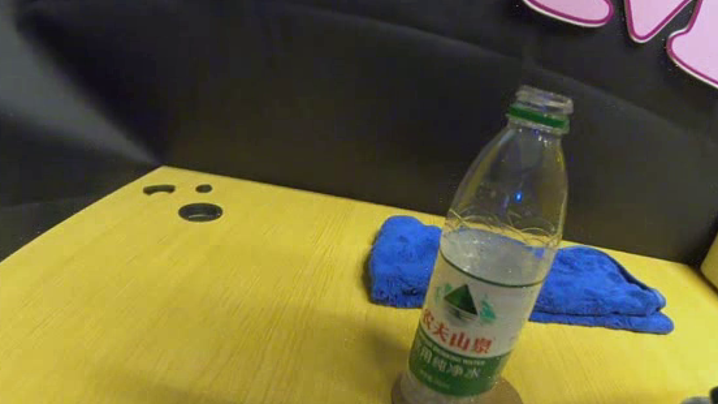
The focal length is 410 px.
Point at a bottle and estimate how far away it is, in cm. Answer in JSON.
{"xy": [501, 236], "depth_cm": 19.9}
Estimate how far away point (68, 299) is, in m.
0.27
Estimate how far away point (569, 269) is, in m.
0.50
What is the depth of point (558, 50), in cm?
41.5
